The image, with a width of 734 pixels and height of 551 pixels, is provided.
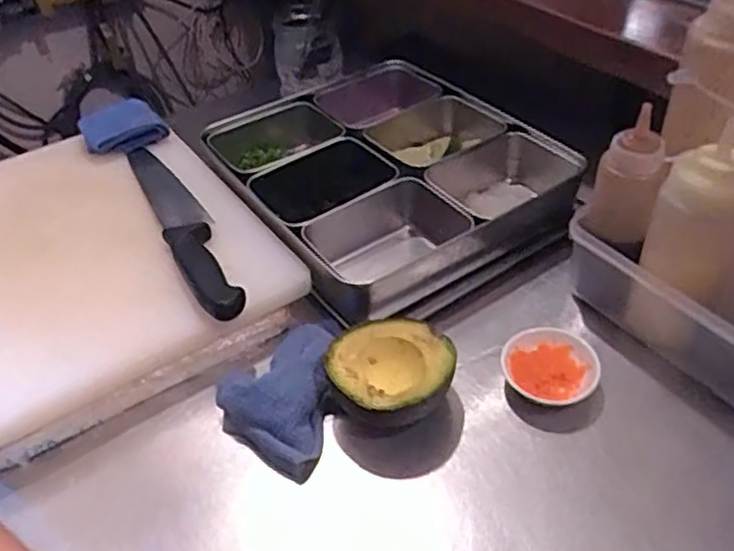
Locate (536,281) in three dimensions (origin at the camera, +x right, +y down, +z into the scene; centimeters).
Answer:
(15.9, 0.6, 61.3)

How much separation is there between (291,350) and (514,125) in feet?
1.142

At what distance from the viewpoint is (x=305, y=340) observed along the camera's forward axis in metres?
0.547

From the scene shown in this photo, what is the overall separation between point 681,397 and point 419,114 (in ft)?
1.431

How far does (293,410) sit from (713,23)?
392 mm

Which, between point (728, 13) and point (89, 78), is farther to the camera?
point (89, 78)

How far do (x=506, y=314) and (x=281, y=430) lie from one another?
0.231 metres

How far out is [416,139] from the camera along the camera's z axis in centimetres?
75.6

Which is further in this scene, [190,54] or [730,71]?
[190,54]

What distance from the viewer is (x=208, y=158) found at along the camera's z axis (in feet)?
2.341

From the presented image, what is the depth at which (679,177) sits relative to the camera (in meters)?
0.462

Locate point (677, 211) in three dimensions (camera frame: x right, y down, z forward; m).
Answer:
(0.225, -0.047, 0.474)

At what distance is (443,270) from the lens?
1.937 feet

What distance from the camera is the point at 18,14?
3.479ft

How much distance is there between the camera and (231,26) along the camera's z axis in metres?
1.276

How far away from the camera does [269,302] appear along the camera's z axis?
0.547 metres

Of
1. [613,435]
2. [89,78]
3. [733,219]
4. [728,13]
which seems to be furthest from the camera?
[89,78]

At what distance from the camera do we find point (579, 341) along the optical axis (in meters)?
0.522

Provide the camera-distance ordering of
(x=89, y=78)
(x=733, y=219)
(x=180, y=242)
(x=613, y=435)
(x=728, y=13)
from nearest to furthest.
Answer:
(x=728, y=13) < (x=733, y=219) < (x=613, y=435) < (x=180, y=242) < (x=89, y=78)

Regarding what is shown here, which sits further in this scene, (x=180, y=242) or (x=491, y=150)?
(x=491, y=150)

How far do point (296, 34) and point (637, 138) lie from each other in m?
0.492

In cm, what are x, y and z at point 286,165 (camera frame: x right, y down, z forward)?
(-8.7, -11.9, 70.8)

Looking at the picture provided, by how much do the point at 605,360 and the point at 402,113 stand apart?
381 millimetres
